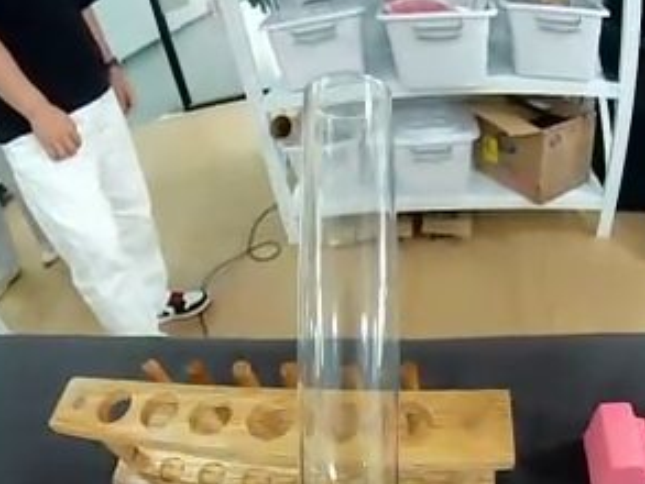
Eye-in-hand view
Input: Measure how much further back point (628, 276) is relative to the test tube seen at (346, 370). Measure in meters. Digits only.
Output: 1.191
